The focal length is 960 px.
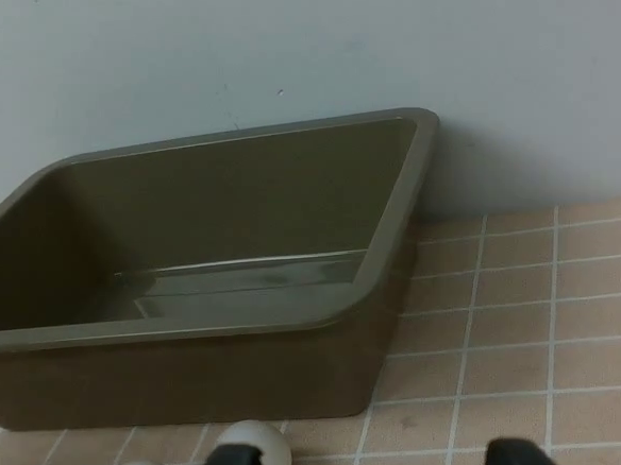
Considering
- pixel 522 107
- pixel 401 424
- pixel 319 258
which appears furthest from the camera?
pixel 319 258

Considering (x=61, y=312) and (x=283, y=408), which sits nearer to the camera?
(x=283, y=408)

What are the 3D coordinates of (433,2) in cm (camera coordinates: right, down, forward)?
(7.6, -14.1, 59.6)

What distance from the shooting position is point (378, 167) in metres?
0.64

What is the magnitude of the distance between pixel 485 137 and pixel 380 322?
0.589 ft

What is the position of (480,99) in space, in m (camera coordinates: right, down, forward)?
(0.110, -0.086, 0.624)

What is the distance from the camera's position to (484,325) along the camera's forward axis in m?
0.56

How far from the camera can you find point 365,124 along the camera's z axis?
624 mm

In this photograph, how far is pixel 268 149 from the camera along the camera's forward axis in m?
0.66

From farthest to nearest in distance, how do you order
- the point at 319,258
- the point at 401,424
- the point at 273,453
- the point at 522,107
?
the point at 319,258, the point at 522,107, the point at 401,424, the point at 273,453

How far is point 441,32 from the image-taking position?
0.60 meters

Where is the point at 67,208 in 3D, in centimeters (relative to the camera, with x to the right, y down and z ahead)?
(-17.8, -1.7, 71.5)

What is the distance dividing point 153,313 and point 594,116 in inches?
12.76

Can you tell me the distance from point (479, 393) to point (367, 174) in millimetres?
190

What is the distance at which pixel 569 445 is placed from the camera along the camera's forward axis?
455 millimetres

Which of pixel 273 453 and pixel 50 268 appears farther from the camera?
pixel 50 268

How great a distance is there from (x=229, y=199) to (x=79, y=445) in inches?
8.05

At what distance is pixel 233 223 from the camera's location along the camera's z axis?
0.69 metres

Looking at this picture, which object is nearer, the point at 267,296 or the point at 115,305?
the point at 267,296

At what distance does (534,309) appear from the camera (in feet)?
1.82

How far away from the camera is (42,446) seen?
576 mm

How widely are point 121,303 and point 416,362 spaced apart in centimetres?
25.1

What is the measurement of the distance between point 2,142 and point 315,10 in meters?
0.27
